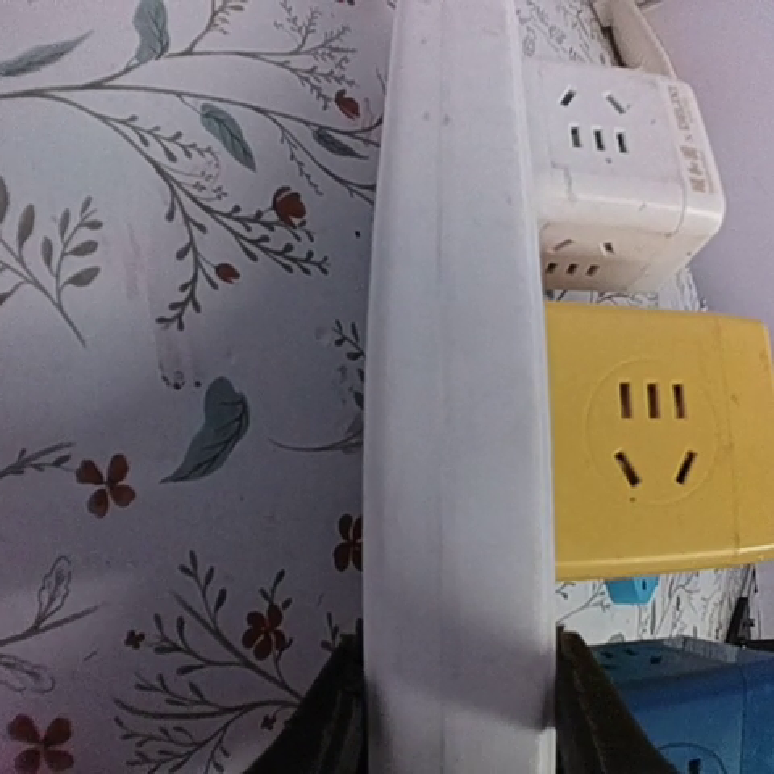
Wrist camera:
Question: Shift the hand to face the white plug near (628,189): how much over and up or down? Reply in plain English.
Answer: Approximately 1.7 inches to the right and 3.0 inches up.

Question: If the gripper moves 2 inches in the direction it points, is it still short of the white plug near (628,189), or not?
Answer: Yes

